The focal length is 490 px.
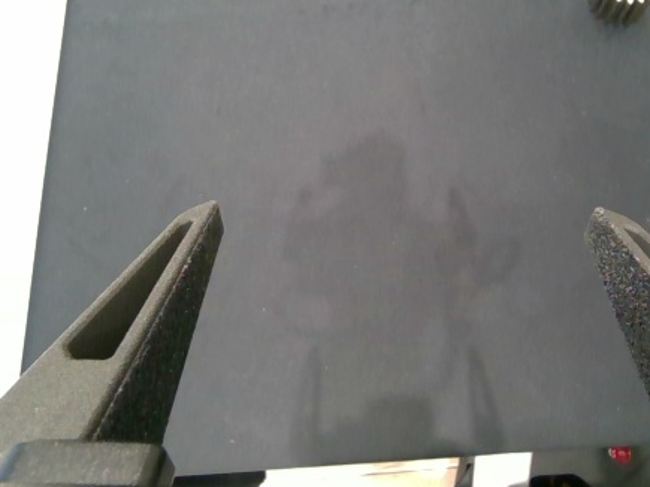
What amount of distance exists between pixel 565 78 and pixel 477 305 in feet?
0.625

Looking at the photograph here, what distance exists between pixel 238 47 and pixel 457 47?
17.8cm

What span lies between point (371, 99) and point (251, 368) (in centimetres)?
21.7

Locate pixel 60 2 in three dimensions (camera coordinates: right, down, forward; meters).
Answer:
(-0.229, -0.211, 0.435)

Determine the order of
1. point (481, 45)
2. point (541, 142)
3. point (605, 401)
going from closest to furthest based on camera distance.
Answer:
1. point (605, 401)
2. point (541, 142)
3. point (481, 45)

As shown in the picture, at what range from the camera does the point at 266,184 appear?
1.200 feet

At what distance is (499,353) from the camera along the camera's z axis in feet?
1.023

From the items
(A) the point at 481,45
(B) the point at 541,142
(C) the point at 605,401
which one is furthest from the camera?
(A) the point at 481,45

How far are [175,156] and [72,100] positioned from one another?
0.105 meters

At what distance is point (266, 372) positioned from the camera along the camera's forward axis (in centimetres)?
33.0

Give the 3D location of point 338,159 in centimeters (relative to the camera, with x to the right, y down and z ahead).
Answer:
(1.1, -6.3, 36.3)

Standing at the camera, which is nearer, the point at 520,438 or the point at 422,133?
the point at 520,438

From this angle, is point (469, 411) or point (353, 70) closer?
point (469, 411)

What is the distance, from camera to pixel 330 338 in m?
0.330

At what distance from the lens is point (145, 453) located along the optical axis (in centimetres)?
6.4

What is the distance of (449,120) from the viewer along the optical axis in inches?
14.15

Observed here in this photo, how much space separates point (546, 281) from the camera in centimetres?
31.9

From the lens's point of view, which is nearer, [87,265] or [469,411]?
[469,411]

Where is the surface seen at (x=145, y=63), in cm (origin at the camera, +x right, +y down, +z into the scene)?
(-14.6, -14.8, 40.7)

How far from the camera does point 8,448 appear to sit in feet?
0.217

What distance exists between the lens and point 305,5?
1.322 feet

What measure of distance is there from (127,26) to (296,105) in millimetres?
168

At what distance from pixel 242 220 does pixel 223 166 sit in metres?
0.047
